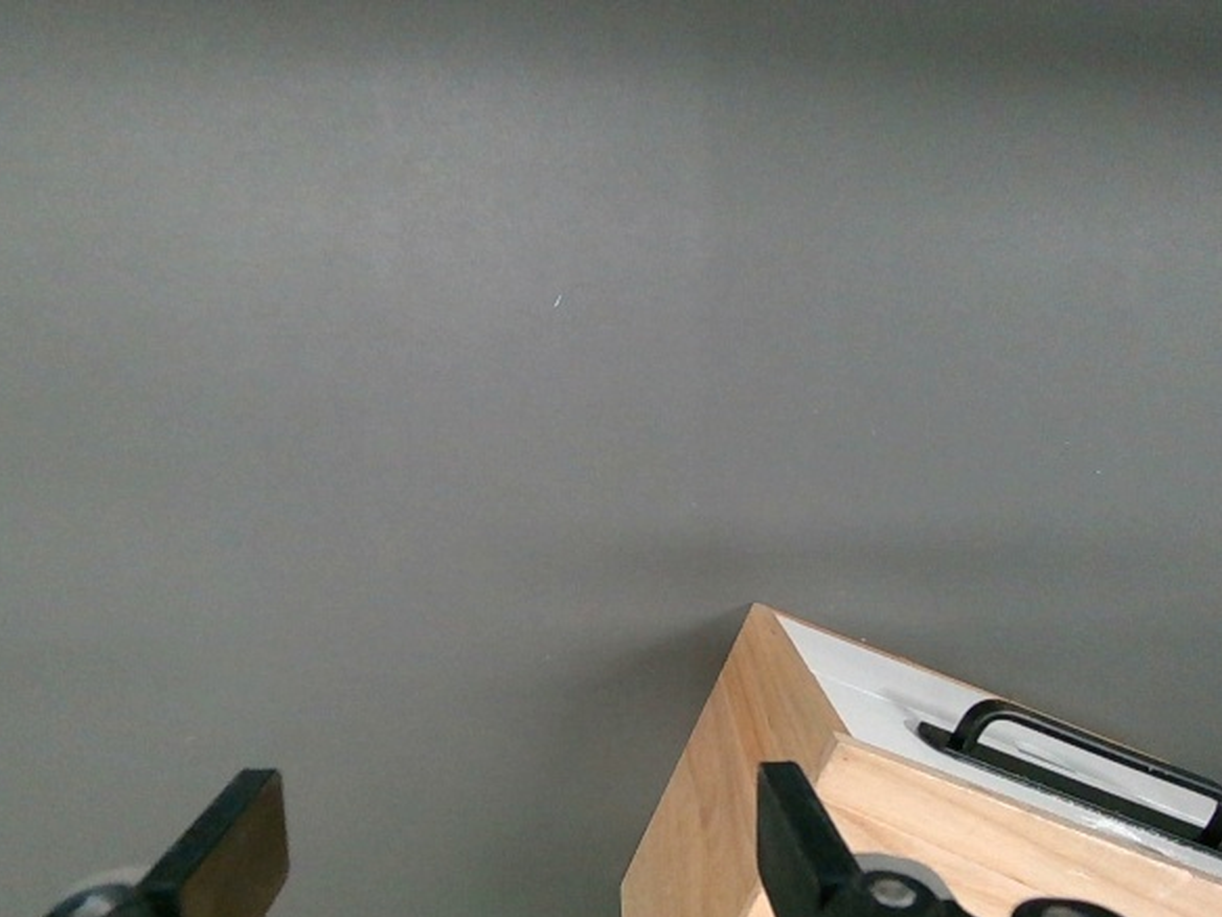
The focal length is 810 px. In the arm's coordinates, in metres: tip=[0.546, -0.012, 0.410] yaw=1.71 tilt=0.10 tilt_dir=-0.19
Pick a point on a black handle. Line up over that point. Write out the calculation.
Black handle: pixel (1041, 775)
Going straight down, the gripper lands at: (579, 493)
Error right in the image ~ 0.254 m
Error up in the image ~ -0.134 m
Image right, in the arm's axes = (cos(yaw), sin(yaw)) = (cos(1.71), sin(1.71)) = (-0.139, 0.990)
Image up, in the arm's axes = (-sin(yaw), cos(yaw)) = (-0.990, -0.139)
Move = error right * image right + error up * image up = 0.254 * (-0.139, 0.990) + (-0.134) * (-0.990, -0.139) = (0.097, 0.270) m
Goal = tip + move = (0.546, -0.012) + (0.097, 0.270) = (0.643, 0.258) m
Distance to move = sqrt(0.097**2 + 0.270**2) = 0.287 m
Already lined up (within 0.02 m)? 0.287 >= 0.02, so no
